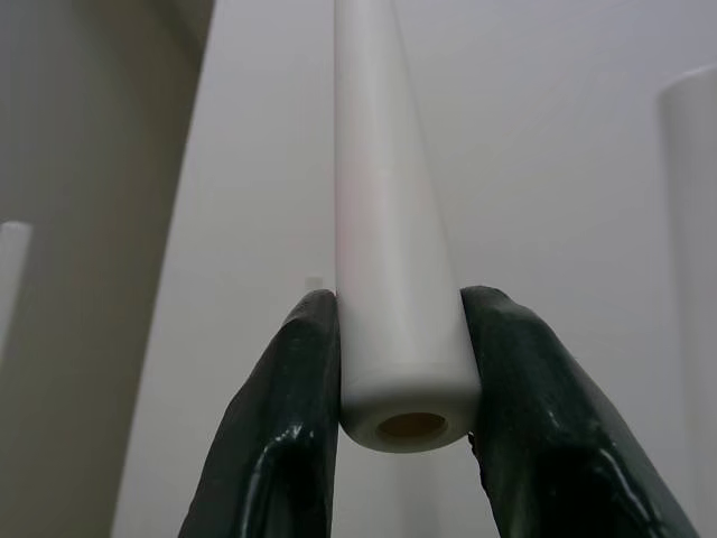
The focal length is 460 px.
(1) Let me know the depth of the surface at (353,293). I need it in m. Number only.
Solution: 0.086
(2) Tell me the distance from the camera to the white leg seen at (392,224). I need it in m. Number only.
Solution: 0.093
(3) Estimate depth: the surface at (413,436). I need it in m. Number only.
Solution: 0.082
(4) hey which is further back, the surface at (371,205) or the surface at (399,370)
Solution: surface at (371,205)
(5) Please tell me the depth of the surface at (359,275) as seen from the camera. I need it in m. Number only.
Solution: 0.087
